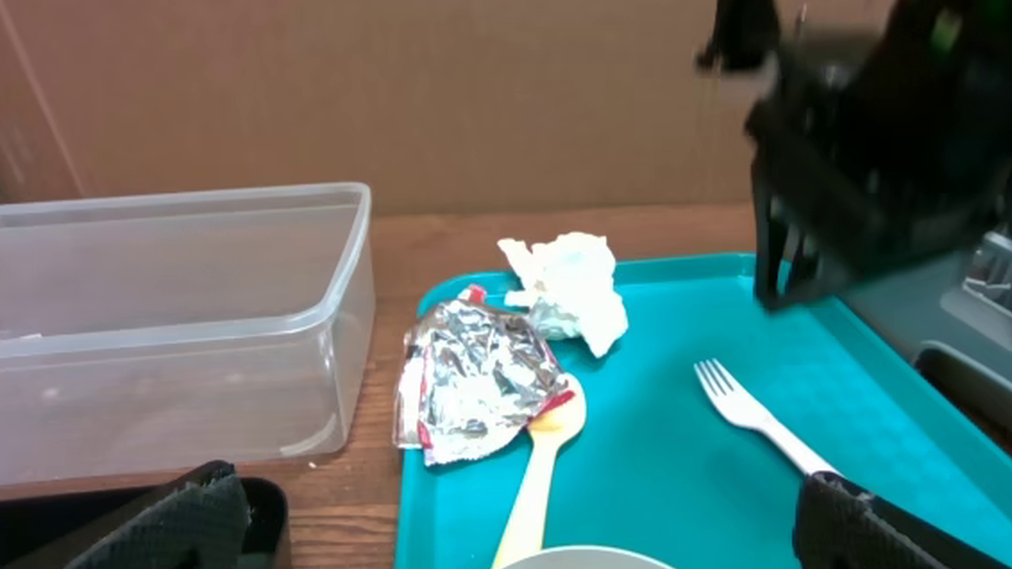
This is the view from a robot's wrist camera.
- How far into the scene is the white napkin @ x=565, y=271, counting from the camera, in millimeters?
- 385 mm
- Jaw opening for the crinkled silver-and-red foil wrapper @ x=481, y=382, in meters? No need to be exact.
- 0.09 m
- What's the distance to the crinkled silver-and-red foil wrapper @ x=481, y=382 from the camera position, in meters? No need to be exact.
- 0.32 m
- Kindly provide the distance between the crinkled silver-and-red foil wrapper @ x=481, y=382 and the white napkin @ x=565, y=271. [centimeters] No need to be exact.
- 11 cm
